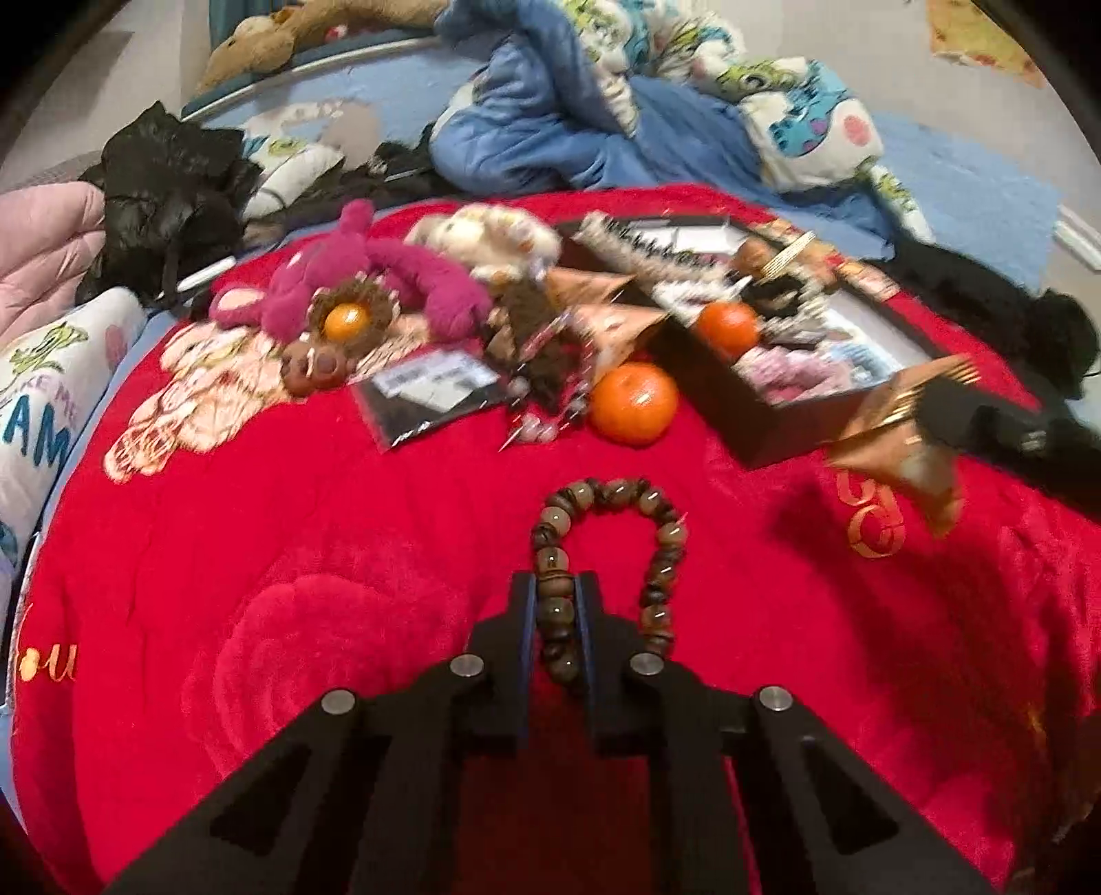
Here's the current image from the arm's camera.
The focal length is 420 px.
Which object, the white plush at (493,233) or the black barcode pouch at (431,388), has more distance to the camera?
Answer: The white plush.
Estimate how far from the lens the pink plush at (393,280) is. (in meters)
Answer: 0.271 meters.
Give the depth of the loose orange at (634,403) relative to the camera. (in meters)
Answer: 0.182 meters.
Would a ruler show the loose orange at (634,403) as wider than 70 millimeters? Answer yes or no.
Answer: No.
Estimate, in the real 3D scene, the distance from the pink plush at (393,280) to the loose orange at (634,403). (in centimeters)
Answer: 20.9 centimeters.
